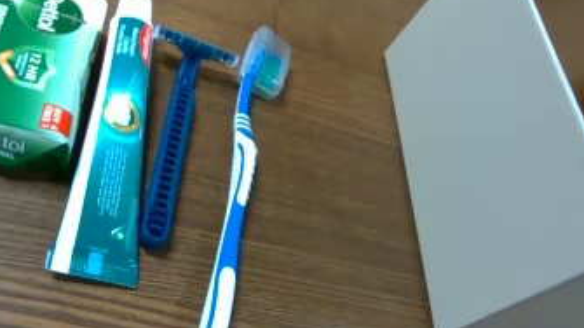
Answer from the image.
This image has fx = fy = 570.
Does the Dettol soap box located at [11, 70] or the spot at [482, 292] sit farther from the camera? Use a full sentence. Between the spot at [482, 292] and the Dettol soap box located at [11, 70], the one that lies farther from the camera is the spot at [482, 292].
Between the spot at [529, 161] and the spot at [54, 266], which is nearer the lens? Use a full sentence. Of the spot at [54, 266] and the spot at [529, 161], the lower depth value goes to the spot at [54, 266].
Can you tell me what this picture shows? A green Dettol box, a teal tube of toothpaste, a blue razor and a blue and white toothbrush with a clear head cover lie on a brown wooden surface, with a plain pale grey object on the right.
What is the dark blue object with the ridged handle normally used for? Shaving hair
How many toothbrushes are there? There is one toothbrush.
